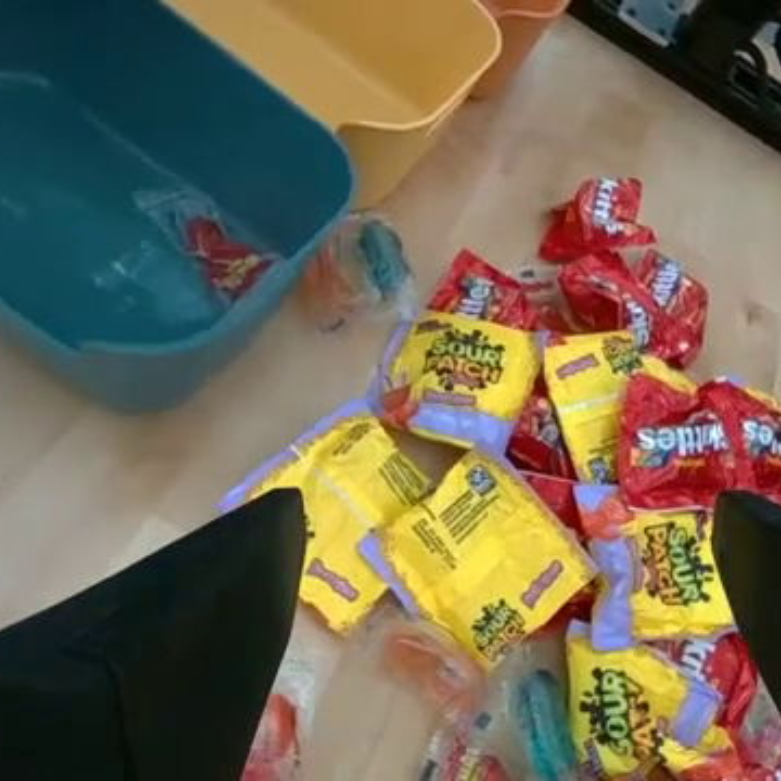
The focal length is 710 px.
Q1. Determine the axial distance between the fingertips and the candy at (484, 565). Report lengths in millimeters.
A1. About 162 mm, forward only.

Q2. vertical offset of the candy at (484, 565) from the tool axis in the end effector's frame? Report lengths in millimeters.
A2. Shift 115 mm down.

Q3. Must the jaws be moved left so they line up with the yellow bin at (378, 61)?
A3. yes

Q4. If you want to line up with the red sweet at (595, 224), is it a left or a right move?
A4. I'd say right.

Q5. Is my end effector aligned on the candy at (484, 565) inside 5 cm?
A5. no

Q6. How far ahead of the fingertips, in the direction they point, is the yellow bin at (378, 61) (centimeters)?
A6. Estimated 39 cm.

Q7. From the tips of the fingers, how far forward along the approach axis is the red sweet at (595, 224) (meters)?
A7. 0.35 m.

